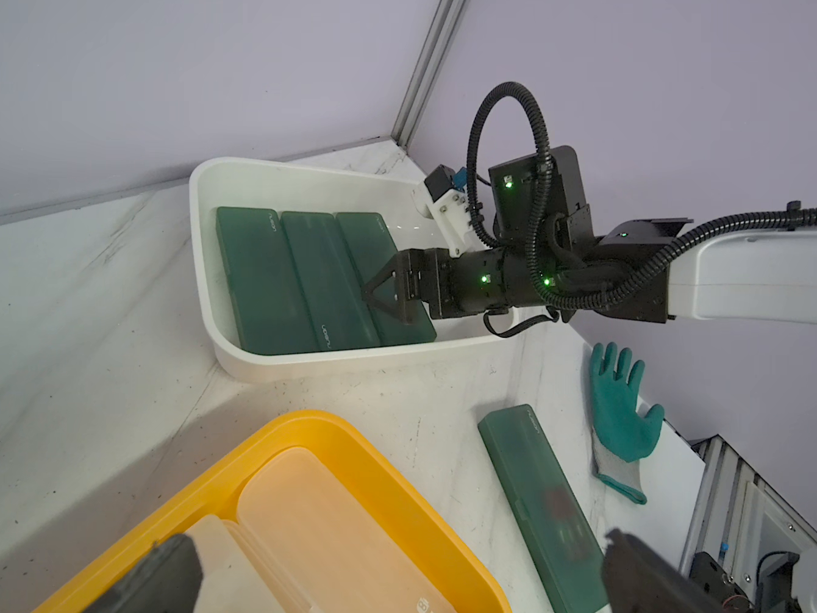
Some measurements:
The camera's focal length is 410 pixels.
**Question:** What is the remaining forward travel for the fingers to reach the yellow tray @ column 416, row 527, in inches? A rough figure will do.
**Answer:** 7

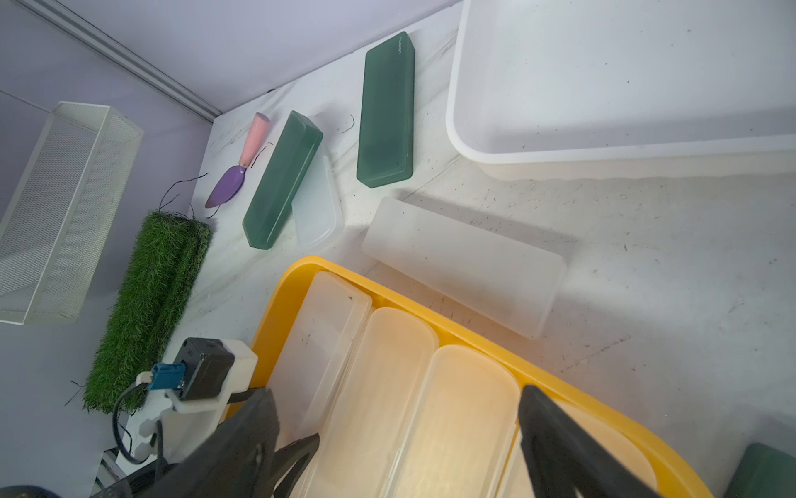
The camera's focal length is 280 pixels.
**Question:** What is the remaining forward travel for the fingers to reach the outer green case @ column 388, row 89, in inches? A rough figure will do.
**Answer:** 14

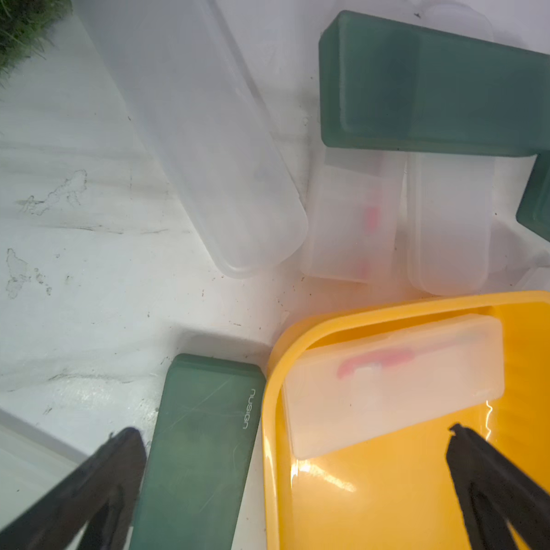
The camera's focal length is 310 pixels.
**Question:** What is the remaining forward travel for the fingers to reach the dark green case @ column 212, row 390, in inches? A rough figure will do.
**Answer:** 3

